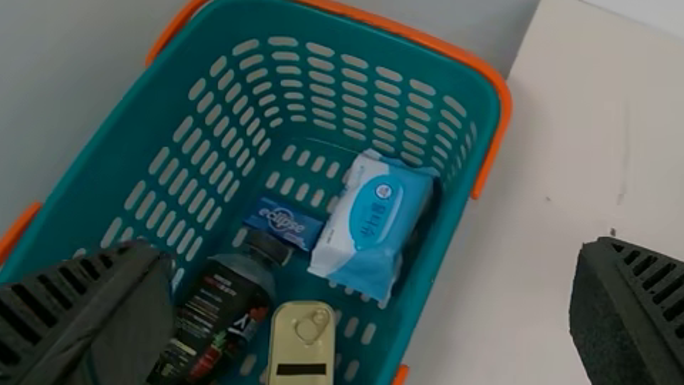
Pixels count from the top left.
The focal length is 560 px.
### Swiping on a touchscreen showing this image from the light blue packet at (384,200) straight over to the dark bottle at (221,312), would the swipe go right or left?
left

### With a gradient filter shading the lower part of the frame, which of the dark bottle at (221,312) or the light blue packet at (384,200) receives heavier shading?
the dark bottle

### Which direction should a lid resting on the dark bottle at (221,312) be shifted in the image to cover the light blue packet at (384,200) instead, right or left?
right

